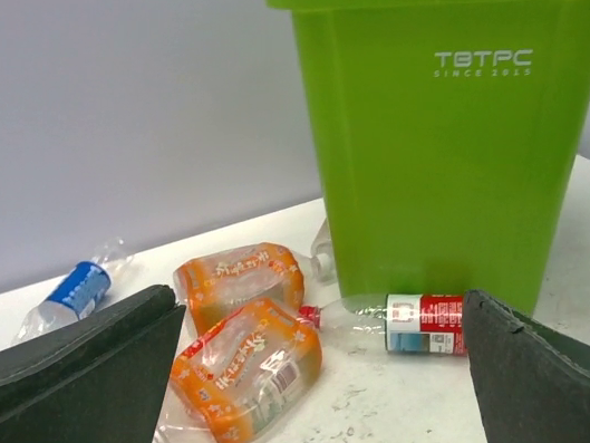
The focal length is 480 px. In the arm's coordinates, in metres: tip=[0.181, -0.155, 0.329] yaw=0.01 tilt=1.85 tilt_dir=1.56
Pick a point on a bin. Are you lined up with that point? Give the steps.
Bin: at (450, 54)
Spot straight below the gripper: below the image
Offset right in the image: about 0.095 m
Offset up in the image: about 0.292 m
Image right, in the arm's axes = (cos(yaw), sin(yaw)) = (cos(0.01), sin(0.01)) = (1.000, 0.010)
Image up, in the arm's axes = (-sin(yaw), cos(yaw)) = (-0.010, 1.000)
Move = offset right * image right + offset up * image up = 0.095 * (1.000, 0.010) + 0.292 * (-0.010, 1.000) = (0.092, 0.293) m
Goal = tip + move = (0.181, -0.155) + (0.092, 0.293) = (0.273, 0.138) m
Length of the move = sqrt(0.092^2 + 0.293^2) = 0.307 m
Lined up (within 0.02 m)? 0.307 >= 0.02, so no
